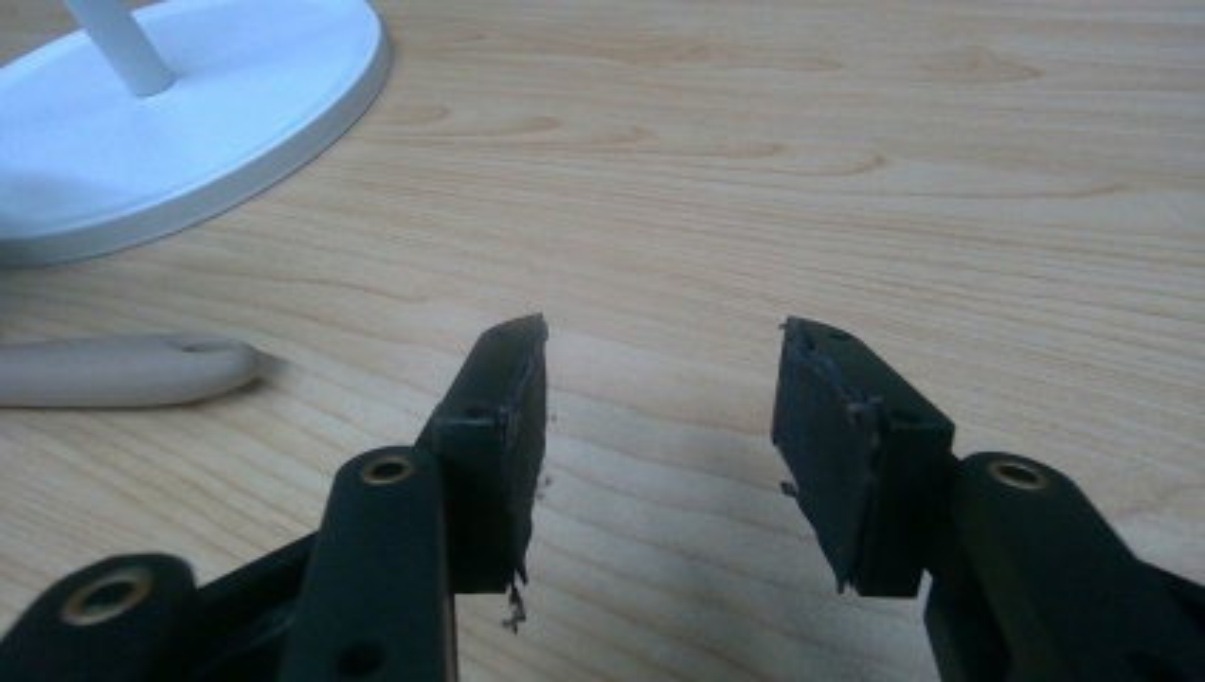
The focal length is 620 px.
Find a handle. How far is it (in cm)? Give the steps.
Location: (169, 367)
Opposite edges: (129, 336), (129, 404)
Apparent span = 404 - 336 = 68 px
Physical span ≈ 1.8 cm
Depth = focal length · physical span / apparent span = 620 · 1.8 / 68 = 16.4 cm
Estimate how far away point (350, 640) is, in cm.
4.9
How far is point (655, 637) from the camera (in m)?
0.12
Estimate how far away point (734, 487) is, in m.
0.14
